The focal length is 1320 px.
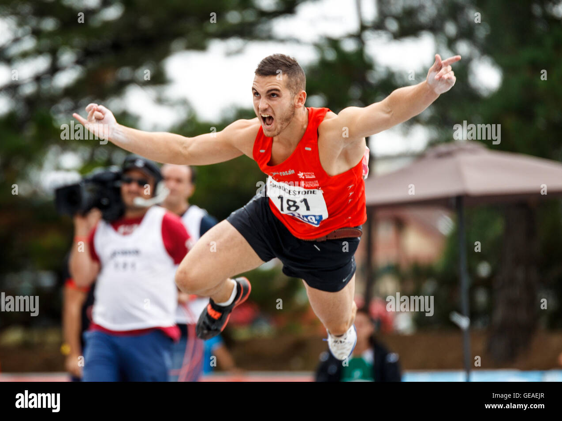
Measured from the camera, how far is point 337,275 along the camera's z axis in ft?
24.6

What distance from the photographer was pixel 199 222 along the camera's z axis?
10.6m

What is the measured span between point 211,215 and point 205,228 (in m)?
12.7

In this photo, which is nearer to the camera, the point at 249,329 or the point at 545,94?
the point at 545,94

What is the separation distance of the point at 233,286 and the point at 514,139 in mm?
11535

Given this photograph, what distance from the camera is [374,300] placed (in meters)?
22.7

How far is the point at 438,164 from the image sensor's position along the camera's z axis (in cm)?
1307

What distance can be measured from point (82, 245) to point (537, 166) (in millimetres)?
5443

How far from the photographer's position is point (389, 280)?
27.7 m

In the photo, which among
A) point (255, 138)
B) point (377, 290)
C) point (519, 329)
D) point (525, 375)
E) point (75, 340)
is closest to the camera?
point (255, 138)

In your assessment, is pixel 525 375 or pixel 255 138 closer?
pixel 255 138

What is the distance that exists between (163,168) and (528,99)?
908 centimetres

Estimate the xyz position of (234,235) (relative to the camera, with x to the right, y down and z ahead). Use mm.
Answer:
(-260, 139, 7324)

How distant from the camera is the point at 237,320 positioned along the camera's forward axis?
24.5 meters

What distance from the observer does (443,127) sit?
805 inches

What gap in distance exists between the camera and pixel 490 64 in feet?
66.7

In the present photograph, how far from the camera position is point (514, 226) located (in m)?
20.2

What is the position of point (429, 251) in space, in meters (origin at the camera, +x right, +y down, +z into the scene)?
(5.42, 1.48, 47.91)

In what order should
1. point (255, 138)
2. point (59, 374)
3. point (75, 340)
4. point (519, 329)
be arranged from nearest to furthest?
1. point (255, 138)
2. point (75, 340)
3. point (519, 329)
4. point (59, 374)

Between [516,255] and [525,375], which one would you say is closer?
[525,375]

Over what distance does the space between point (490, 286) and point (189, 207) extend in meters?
12.9

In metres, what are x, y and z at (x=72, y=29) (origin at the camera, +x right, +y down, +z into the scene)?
(-3.46, -3.00, 21.83)
